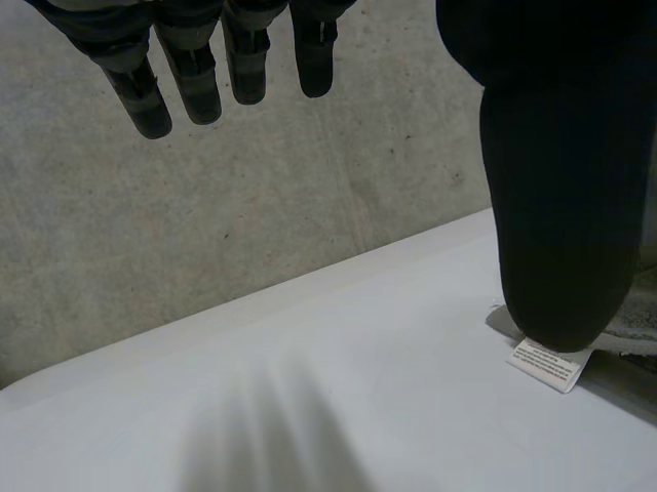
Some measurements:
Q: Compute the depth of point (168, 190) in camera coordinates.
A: Around 0.60 metres
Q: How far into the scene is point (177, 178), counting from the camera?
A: Around 0.60 metres
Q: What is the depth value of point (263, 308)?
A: Around 0.54 metres
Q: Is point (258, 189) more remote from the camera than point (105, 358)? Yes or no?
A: Yes
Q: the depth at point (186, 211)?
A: Around 0.61 metres
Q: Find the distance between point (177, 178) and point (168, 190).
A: Around 0.02 metres
